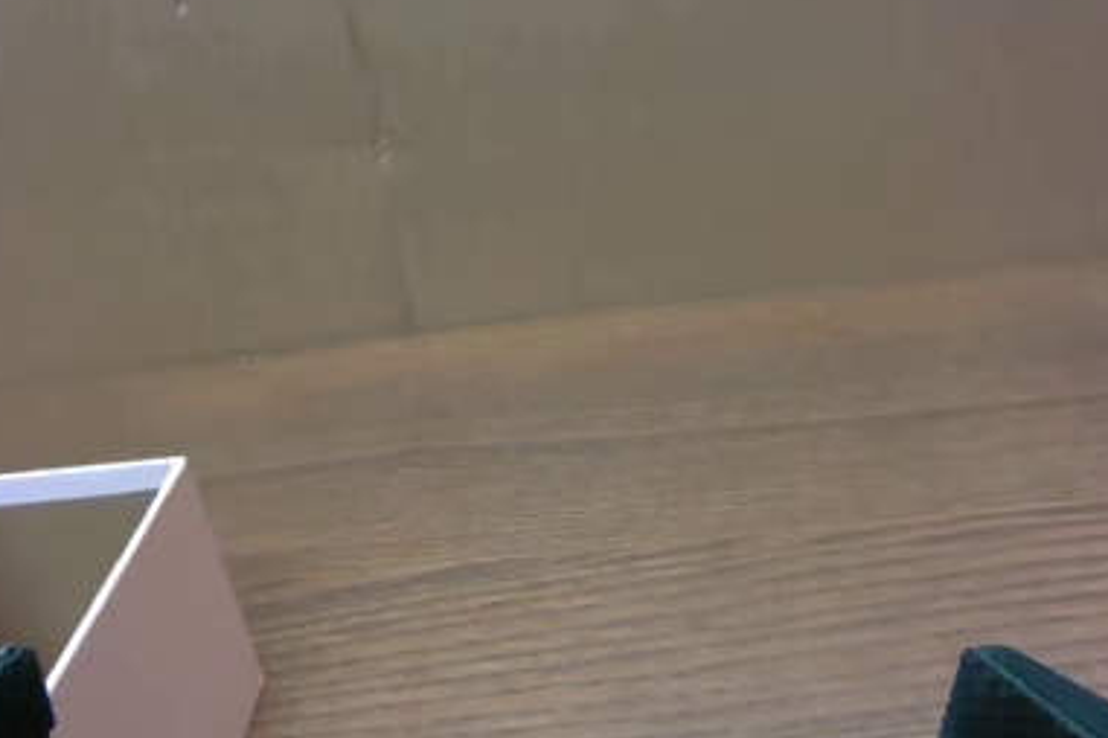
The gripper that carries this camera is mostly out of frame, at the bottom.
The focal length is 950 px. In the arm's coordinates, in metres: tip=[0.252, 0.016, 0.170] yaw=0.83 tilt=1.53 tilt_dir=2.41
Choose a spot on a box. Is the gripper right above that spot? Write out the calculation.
Box: pixel (56, 562)
Going straight down, the gripper lands: below the picture
Offset right in the picture ≈ -0.178 m
Offset up in the picture ≈ 0.203 m
Picture right, in the arm's axes = (cos(yaw), sin(yaw)) = (cos(0.83), sin(0.83)) = (0.675, 0.738)
Picture up, in the arm's axes = (-sin(yaw), cos(yaw)) = (-0.738, 0.675)
Move = offset right × picture right + offset up × picture up = -0.178 × (0.675, 0.738) + 0.203 × (-0.738, 0.675) = (-0.270, 0.006) m
Goal = tip + move = (0.252, 0.016) + (-0.270, 0.006) = (-0.018, 0.022) m
Distance to move = √((-0.270)² + 0.006²) = 0.270 m
Lined up (within 0.02 m)? 0.270 ≥ 0.02, so no
